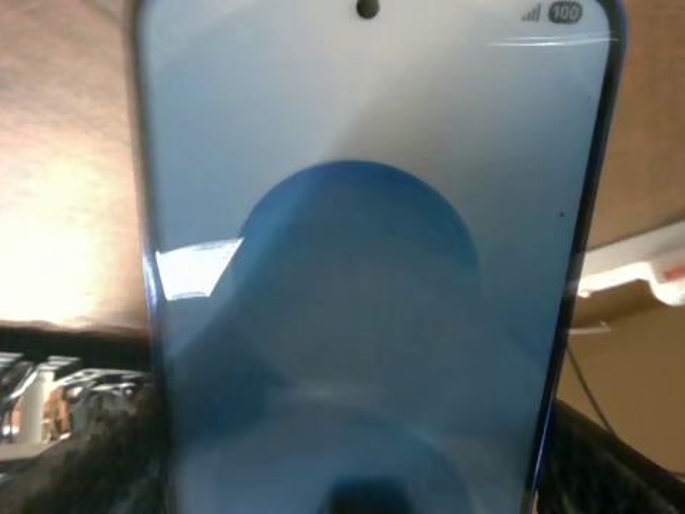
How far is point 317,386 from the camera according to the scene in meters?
0.081

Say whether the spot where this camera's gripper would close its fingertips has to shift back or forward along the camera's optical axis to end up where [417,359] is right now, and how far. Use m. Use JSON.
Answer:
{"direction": "back", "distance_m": 0.017}

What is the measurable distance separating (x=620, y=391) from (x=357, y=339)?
78.5 cm

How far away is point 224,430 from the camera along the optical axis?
0.088m

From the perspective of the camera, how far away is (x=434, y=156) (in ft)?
0.221

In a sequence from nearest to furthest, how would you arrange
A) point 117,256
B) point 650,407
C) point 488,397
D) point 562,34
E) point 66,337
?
point 562,34 → point 488,397 → point 117,256 → point 66,337 → point 650,407

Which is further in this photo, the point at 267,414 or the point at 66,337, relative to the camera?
the point at 66,337

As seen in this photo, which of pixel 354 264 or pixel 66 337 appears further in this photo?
pixel 66 337

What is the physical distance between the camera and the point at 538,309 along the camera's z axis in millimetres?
74

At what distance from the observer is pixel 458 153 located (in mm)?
67

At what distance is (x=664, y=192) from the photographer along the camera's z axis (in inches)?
12.42

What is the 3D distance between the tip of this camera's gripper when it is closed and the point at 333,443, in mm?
9

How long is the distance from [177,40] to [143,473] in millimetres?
71

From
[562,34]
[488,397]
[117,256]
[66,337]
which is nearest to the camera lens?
[562,34]

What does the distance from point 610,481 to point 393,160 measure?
5.7 cm

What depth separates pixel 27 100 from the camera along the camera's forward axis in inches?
6.70

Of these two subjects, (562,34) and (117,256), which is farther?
(117,256)

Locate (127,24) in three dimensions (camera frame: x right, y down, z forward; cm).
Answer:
(-6.8, -7.3, 14.8)

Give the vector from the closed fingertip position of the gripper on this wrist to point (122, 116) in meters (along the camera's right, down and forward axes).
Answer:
(-0.089, -0.089, 0.089)

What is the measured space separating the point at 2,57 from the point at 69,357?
32.9cm

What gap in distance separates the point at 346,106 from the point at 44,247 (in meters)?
0.264

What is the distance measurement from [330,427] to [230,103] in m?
0.058

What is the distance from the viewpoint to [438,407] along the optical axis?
82mm

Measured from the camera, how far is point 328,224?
0.232 ft

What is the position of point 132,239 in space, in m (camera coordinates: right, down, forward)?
(-0.122, -0.010, 0.273)

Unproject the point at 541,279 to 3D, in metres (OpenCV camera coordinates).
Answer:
(0.032, 0.004, 0.072)

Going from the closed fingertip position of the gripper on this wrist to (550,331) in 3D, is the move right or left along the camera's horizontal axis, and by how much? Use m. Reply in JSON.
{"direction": "right", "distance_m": 0.032}
